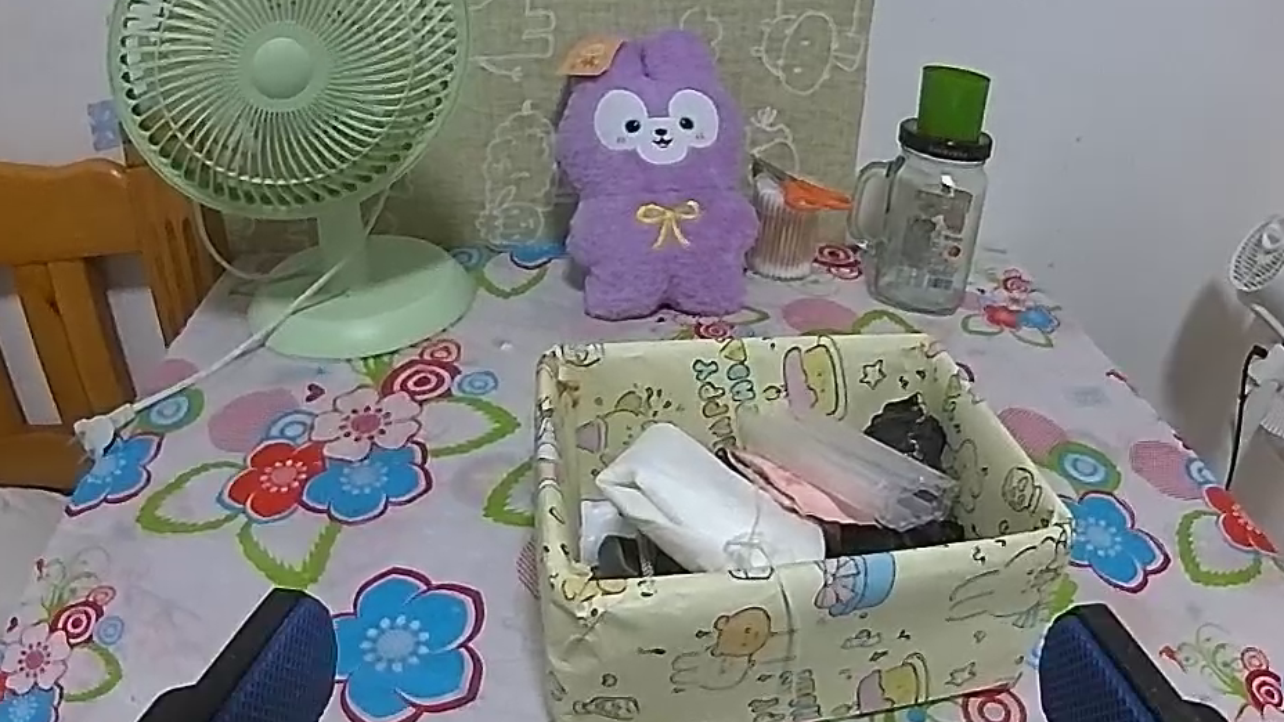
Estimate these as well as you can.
The white cloth and the green lid: which of them is farther from the lens? -> green lid
Teleop here, how wide is the purple plush bunny so I can set the jaws in cm? Number only. -> 13.4
What's the distance from my viewpoint to the pale yellow cartoon-print box in cm? Number only. -> 27.2
From this vantage point, how far off is the purple plush bunny in cm? Number only. -> 58.7
depth from camera for the green desk fan
Answer in cm. Number only. -> 41.6
